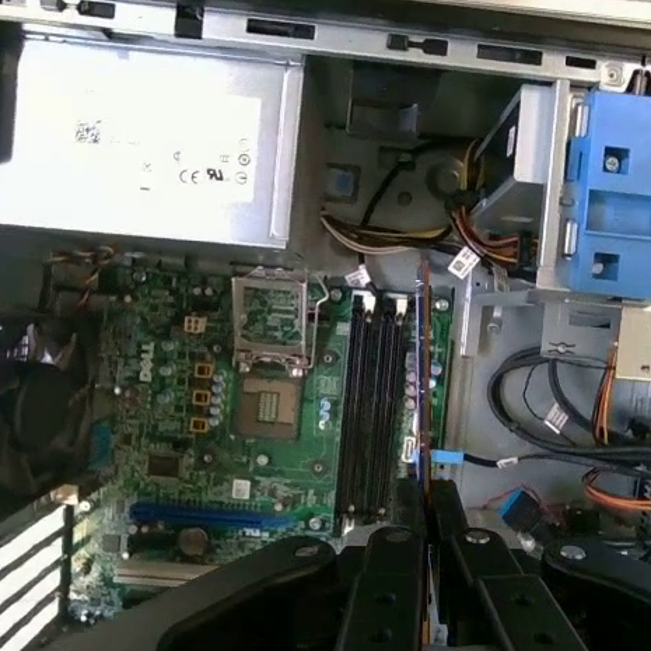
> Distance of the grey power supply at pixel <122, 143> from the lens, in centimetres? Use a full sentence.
Seen from the camera, the grey power supply at pixel <122, 143> lies at a depth of 22.7 centimetres.
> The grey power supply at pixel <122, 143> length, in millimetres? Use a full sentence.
The true length of the grey power supply at pixel <122, 143>, not its pixel size, is 117 millimetres.
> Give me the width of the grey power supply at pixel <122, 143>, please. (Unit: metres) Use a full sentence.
From the image, the width of the grey power supply at pixel <122, 143> is estimated at 0.077 metres.
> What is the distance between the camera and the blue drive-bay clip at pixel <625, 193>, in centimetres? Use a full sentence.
The distance from the camera to the blue drive-bay clip at pixel <625, 193> is 22.5 centimetres.
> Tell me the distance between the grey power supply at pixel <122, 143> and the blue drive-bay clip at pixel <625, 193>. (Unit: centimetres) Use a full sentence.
The distance of the grey power supply at pixel <122, 143> from the blue drive-bay clip at pixel <625, 193> is about 20.7 centimetres.
